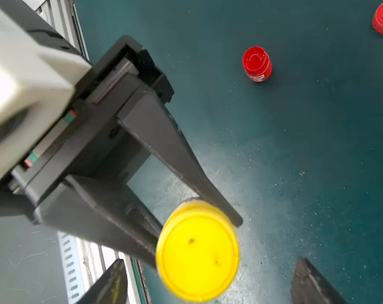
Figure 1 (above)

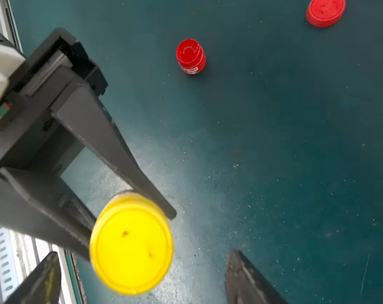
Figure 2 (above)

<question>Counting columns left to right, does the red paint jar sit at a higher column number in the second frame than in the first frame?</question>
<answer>No.</answer>
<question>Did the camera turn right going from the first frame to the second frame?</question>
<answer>Yes.</answer>
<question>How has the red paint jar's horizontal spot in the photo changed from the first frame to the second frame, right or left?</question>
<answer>Left.</answer>
